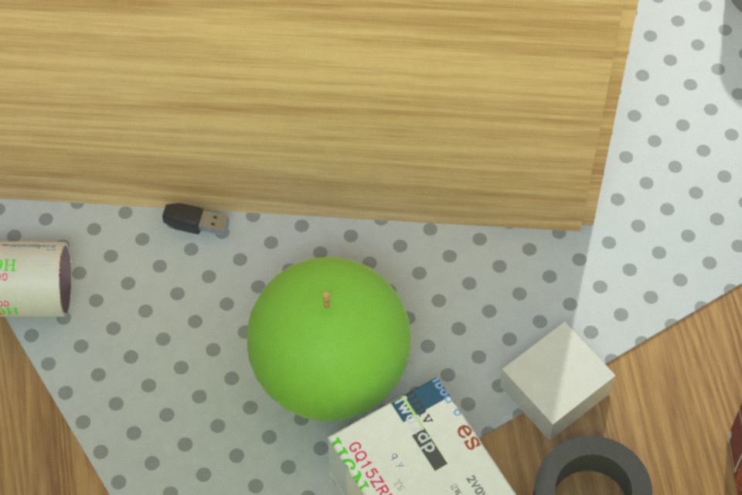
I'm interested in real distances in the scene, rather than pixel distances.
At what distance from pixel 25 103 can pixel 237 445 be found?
0.563 feet

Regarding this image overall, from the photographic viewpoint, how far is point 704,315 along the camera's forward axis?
86.7 centimetres

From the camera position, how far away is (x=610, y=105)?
79.5 cm

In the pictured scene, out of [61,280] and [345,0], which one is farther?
[61,280]

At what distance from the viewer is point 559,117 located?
2.621 feet

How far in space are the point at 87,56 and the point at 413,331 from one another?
0.193m

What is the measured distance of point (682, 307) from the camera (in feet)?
2.845

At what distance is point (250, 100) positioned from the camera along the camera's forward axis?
0.804 metres

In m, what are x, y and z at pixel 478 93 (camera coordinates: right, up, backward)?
(0.044, 0.062, -0.787)

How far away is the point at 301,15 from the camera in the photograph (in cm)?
74.6

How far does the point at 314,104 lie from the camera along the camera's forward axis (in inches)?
31.61

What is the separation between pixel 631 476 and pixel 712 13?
251mm

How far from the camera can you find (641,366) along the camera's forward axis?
0.855m

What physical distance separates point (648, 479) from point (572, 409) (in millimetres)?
44

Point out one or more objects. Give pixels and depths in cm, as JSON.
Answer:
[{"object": "block", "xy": [556, 380], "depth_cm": 83.1}]

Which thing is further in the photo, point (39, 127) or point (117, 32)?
point (39, 127)

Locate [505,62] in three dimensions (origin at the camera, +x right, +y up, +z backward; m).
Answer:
(0.053, 0.073, -0.766)
